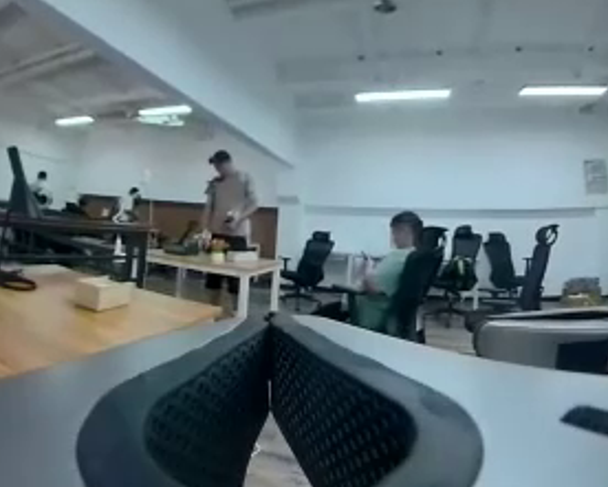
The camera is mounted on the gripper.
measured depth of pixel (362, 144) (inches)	222.8
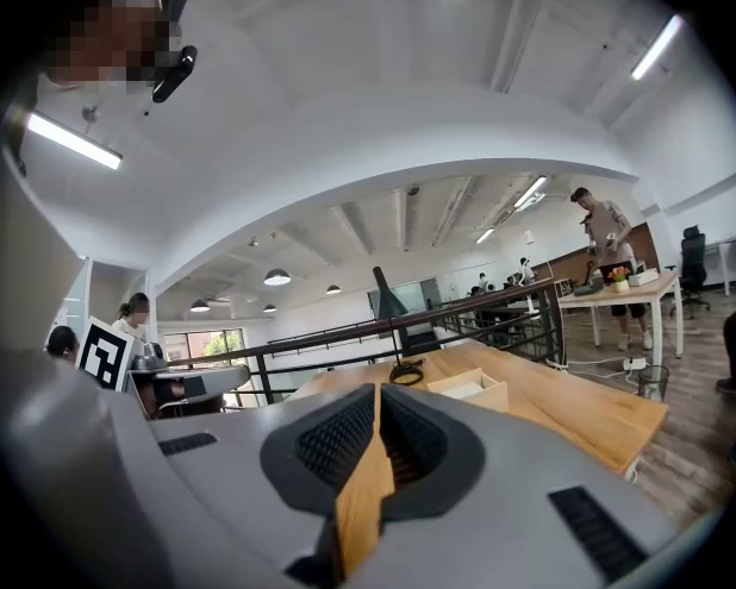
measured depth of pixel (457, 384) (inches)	16.7
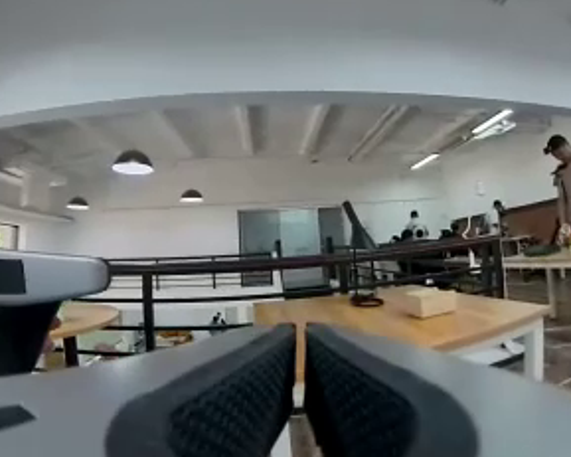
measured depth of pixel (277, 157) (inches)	277.1
